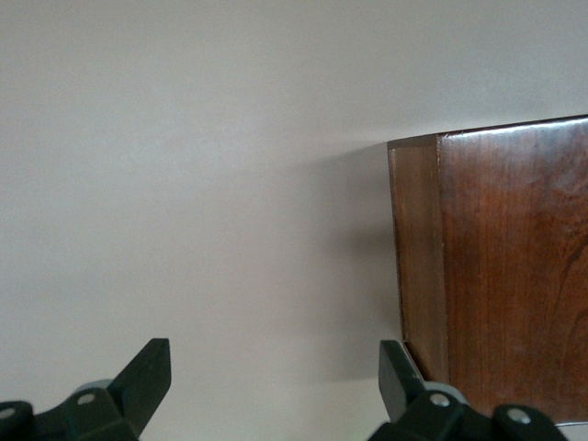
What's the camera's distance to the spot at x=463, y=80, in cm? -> 54.0
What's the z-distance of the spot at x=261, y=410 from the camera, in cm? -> 65.5
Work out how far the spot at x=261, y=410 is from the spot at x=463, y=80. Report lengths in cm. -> 65.8
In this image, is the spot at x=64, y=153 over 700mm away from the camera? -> no
